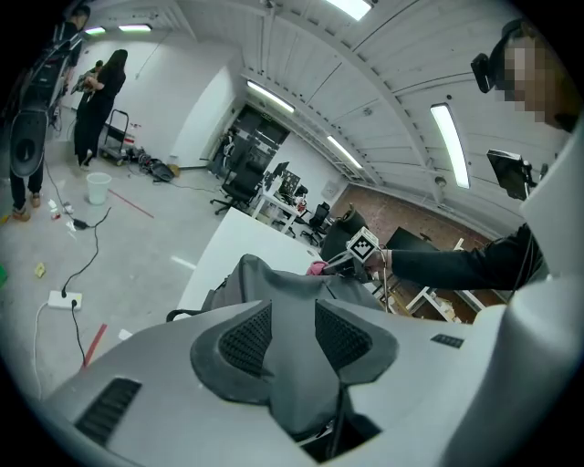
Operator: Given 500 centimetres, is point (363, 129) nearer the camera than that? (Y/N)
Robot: Y
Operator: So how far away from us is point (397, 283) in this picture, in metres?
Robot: Estimated at 2.237 metres.
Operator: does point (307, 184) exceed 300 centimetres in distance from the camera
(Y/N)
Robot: Y
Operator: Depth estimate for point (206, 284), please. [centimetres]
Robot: The depth is 26.4 centimetres.
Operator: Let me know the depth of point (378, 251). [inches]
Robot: It's 14.9 inches away.
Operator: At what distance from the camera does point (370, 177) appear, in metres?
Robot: Somewhere near 3.761 metres.
